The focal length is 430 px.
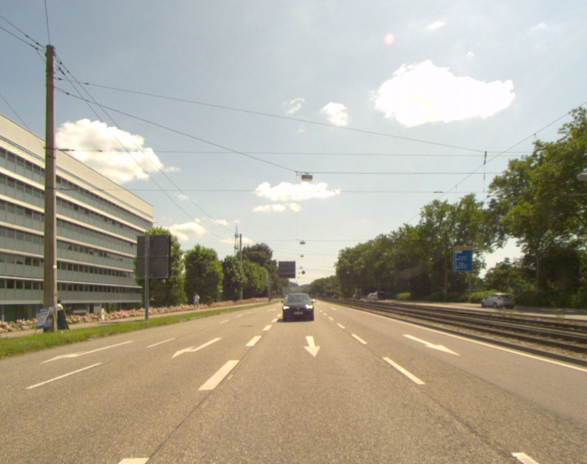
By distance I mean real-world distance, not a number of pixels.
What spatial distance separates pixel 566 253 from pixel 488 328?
30331mm

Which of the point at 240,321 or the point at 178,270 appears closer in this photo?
the point at 240,321

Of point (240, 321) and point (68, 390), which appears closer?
point (68, 390)

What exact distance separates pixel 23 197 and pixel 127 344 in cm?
5629

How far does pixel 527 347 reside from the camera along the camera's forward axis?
1225 centimetres

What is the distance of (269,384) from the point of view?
25.1ft

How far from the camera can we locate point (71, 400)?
6.84 meters

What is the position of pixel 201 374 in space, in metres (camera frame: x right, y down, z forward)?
(-1.91, 2.99, 8.60)

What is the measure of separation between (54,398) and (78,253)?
245ft

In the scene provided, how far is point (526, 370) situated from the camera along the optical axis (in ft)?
28.1

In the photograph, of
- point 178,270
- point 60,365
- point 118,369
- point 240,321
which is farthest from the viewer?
point 178,270

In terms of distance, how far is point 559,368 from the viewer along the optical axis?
28.1 ft

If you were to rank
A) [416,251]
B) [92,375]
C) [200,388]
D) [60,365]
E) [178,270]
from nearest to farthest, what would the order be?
[200,388], [92,375], [60,365], [178,270], [416,251]

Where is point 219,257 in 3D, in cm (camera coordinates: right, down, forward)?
(-929, 347, 5392)

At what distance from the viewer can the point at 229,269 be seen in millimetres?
63564

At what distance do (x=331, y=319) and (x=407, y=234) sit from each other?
49.3 meters

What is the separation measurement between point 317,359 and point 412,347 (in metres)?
3.53

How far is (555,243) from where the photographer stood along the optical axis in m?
45.5

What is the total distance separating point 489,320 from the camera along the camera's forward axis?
2215cm

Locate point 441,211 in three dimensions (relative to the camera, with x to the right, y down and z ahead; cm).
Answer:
(2374, -299, 7014)

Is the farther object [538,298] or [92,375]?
[538,298]

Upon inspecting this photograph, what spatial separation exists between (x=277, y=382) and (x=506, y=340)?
9.68 m

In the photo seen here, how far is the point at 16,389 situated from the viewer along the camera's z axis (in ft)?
25.9
